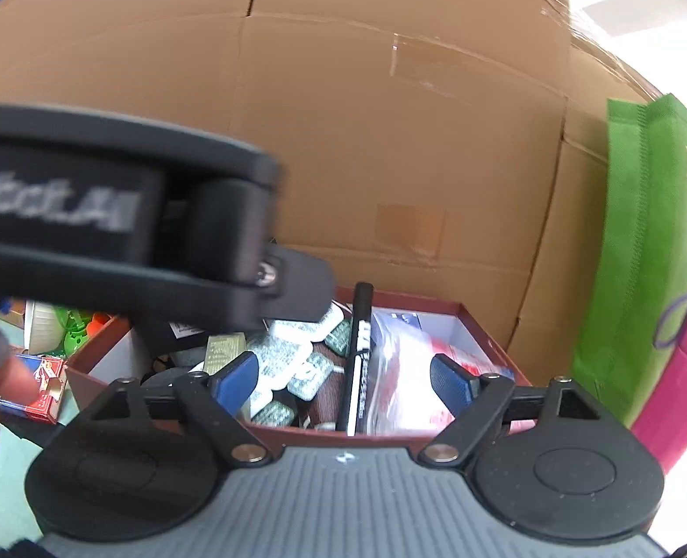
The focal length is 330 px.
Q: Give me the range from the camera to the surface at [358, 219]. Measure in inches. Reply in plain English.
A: It's 11 inches away.
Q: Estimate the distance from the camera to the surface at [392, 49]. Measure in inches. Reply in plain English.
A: It's roughly 9 inches from the lens.
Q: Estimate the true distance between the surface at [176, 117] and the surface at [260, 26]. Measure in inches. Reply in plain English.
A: roughly 4 inches
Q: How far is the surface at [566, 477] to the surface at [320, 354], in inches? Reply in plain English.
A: Around 6 inches, point to point.
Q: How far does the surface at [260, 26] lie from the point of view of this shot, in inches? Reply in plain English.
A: It's 8 inches away.
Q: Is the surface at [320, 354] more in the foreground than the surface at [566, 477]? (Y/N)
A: N
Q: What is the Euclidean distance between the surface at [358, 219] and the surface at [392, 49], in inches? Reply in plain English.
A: Looks like 6 inches.
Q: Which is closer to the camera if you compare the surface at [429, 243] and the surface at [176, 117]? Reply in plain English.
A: It's the surface at [176, 117].
